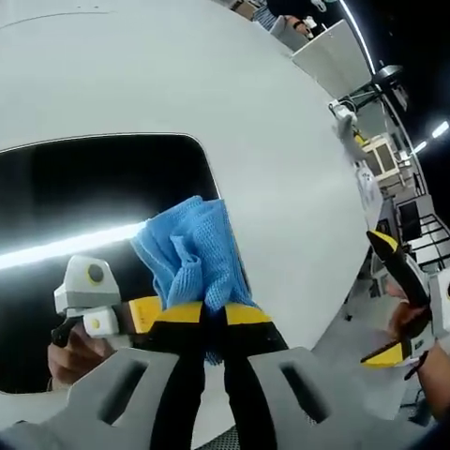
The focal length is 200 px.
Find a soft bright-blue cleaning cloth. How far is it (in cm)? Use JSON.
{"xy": [185, 244], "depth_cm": 11.8}
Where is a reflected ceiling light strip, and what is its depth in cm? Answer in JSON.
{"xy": [82, 243], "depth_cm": 10.2}
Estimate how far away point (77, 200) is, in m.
0.105
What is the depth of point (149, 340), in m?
0.072
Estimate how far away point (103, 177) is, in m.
0.118
